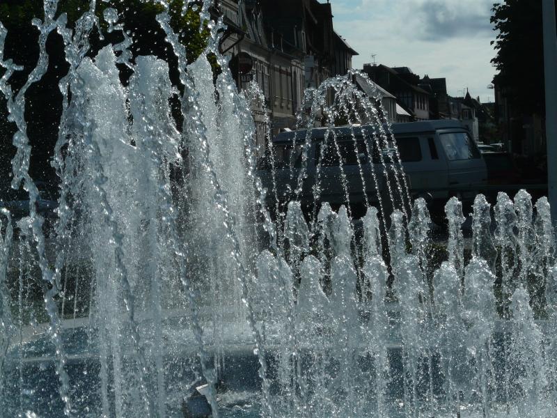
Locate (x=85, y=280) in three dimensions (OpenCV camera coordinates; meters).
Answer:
(-2.36, 0.87, 11.45)

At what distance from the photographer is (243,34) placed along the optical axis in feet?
107

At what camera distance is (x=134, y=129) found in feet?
20.5

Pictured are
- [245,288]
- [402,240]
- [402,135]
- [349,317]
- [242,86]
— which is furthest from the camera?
[242,86]

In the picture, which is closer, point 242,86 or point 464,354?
point 464,354

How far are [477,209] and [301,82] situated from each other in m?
42.8

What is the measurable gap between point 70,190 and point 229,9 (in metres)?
29.8

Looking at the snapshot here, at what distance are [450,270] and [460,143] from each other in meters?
13.2

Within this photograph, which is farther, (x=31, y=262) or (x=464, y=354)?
(x=31, y=262)

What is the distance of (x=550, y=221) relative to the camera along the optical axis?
11289 millimetres

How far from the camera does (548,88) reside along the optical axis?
13539 mm

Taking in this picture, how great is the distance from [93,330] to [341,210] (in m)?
4.14

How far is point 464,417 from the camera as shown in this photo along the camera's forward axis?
17.8ft

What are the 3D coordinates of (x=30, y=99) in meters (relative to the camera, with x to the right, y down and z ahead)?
(-4.92, -2.17, 18.66)

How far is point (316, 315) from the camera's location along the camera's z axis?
6.97 metres

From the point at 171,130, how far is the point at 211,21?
722 cm

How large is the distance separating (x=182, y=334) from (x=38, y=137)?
1291cm

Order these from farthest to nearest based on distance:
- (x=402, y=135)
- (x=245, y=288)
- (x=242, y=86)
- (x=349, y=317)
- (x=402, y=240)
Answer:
(x=242, y=86) > (x=402, y=135) > (x=402, y=240) > (x=349, y=317) > (x=245, y=288)

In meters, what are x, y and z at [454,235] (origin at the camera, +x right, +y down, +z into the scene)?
(2.35, 0.36, 12.56)

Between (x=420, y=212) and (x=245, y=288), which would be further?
(x=420, y=212)

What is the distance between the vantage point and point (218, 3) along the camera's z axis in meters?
33.0

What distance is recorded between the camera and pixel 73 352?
7.19 metres

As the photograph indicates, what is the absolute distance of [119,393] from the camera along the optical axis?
5703 mm
